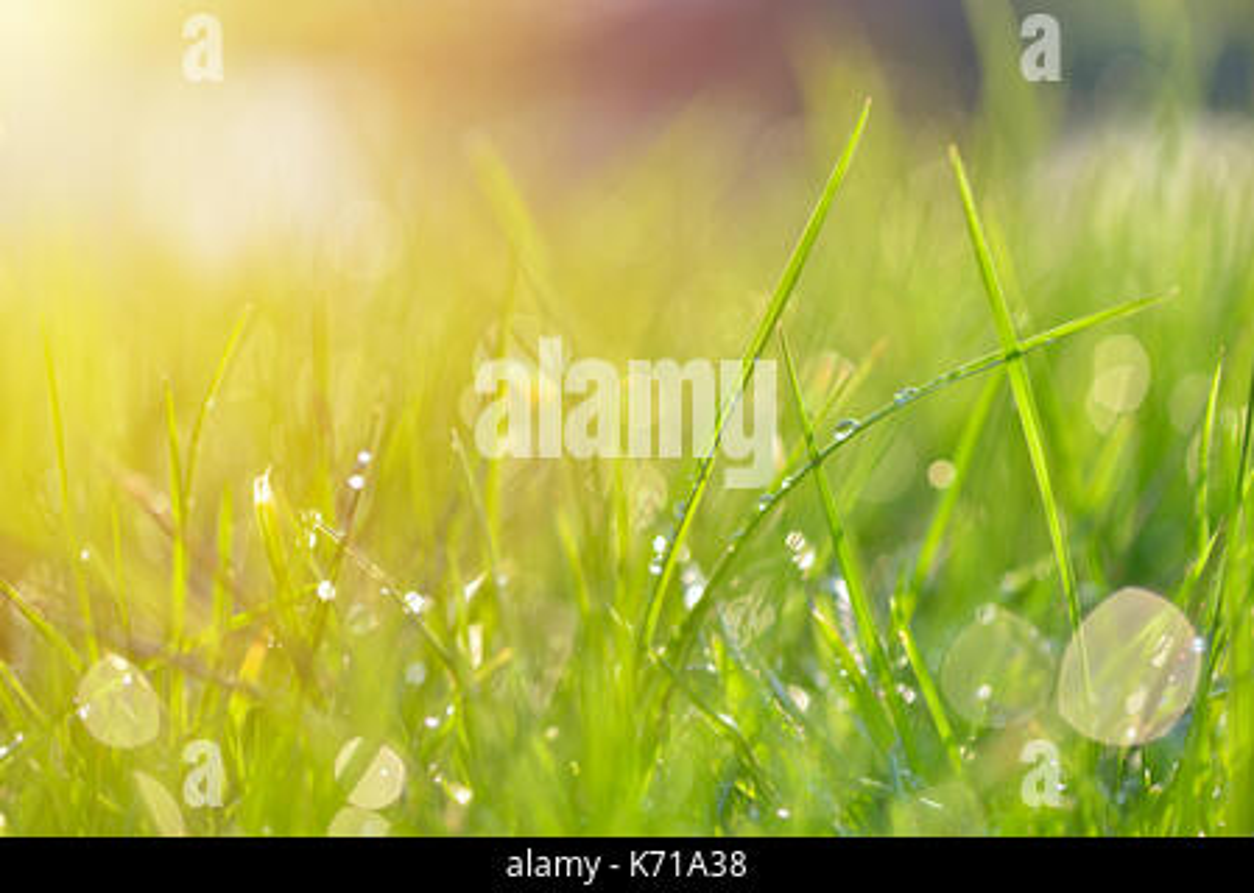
<question>Depth of the green grass blade located at [747, 369] from the viewer, in cm? Format: JSON</question>
<answer>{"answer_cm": 23.5}</answer>
